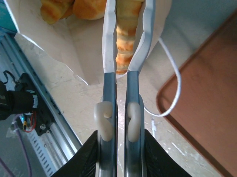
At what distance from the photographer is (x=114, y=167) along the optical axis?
0.243ft

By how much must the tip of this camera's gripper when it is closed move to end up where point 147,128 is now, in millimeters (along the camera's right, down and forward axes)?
(51, 42, 167)

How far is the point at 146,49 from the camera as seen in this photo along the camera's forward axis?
96 millimetres

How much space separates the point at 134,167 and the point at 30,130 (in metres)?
0.402

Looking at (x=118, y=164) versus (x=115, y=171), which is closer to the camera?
(x=115, y=171)

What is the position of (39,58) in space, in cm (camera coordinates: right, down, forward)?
(-23.5, -8.6, 42.8)

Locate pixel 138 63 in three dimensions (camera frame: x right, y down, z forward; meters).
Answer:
(0.013, -0.016, 0.094)

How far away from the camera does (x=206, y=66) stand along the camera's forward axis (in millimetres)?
224

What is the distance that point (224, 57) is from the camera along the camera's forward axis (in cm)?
21.4

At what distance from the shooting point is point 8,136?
1.520 feet

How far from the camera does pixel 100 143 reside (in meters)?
0.078

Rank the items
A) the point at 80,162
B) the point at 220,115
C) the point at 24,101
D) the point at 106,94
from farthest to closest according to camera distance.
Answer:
the point at 24,101
the point at 220,115
the point at 106,94
the point at 80,162

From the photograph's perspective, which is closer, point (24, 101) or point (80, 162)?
point (80, 162)

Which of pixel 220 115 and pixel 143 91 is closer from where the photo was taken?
pixel 220 115

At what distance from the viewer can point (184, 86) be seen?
0.776 ft

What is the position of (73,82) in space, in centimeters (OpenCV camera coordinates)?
(-10.9, -1.2, 35.4)

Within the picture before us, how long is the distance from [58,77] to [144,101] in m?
0.241

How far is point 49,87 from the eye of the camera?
0.396m

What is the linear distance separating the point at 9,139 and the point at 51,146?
196 mm

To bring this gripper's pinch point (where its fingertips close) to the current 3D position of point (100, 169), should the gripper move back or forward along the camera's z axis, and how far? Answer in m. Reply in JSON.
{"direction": "back", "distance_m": 0.023}

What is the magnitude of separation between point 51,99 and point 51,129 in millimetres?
80

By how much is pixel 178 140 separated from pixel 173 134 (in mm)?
11

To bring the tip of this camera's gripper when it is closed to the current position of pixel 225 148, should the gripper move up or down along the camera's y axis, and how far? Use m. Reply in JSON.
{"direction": "down", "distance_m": 0.054}

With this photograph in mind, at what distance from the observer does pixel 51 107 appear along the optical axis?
385 mm

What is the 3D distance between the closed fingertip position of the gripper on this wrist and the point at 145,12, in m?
0.088

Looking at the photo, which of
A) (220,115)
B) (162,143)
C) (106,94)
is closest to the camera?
(106,94)

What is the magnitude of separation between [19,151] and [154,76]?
45.2 centimetres
